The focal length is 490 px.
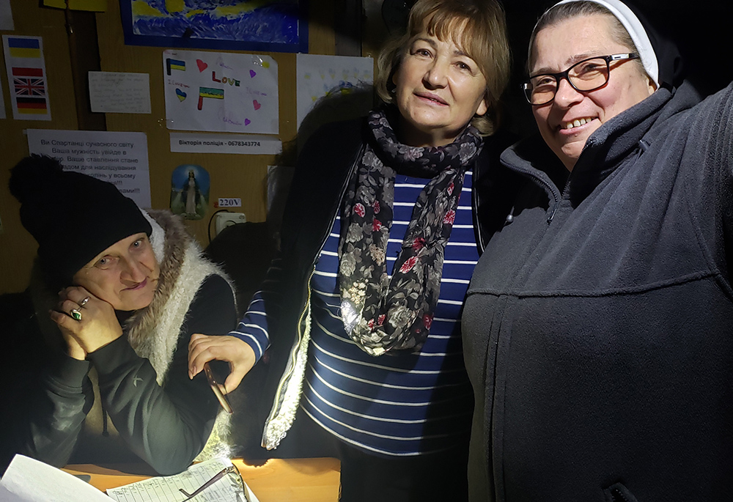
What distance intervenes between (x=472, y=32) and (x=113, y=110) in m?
0.91

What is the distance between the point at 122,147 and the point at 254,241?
41cm

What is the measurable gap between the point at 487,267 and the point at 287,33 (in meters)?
0.78

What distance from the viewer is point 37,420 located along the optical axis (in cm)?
139

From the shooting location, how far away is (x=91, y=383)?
1.37m

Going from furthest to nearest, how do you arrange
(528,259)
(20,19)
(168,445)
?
(168,445), (20,19), (528,259)

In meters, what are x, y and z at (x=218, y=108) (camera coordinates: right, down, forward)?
(-0.38, -0.37, 1.28)

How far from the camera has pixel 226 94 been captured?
50.1 inches

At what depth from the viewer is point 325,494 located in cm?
145

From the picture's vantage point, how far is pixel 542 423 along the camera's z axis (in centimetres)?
92

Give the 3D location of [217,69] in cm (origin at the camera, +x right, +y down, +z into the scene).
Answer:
(-38, -46, 125)

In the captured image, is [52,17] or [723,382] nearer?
[723,382]

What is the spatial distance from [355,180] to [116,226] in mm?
648

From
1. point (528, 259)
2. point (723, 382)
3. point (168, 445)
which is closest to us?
point (723, 382)

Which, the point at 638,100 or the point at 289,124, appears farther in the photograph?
the point at 289,124

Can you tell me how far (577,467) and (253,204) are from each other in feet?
3.24

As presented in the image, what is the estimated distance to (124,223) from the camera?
1315mm

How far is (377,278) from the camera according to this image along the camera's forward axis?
1250 millimetres

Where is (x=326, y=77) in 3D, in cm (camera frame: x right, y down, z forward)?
(-11, -46, 129)

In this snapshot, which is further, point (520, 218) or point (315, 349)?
point (315, 349)

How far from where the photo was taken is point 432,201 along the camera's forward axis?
123cm

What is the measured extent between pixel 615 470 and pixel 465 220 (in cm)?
64

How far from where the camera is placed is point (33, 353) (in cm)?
137
